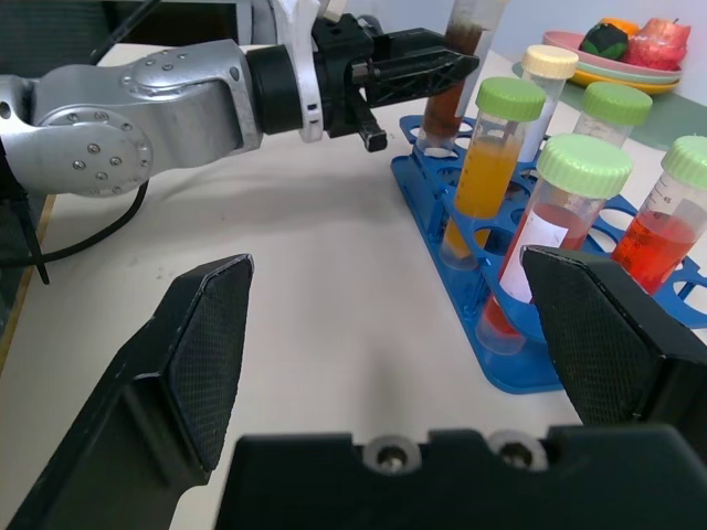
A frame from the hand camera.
the camera and the spot at pixel (166, 433) less than 4 centimetres apart?

no

Work out how far the spot at pixel (166, 433) is from the spot at pixel (438, 343). Reply in plain English.

Approximately 20.0 centimetres.

In this image, which is closer: the spot at pixel (438, 343) or the spot at pixel (86, 220)? Reply in plain English.

The closer one is the spot at pixel (438, 343).

How far does the camera sit from the spot at pixel (393, 52)? Reply in plain English.

I'd estimate 25.4 centimetres.

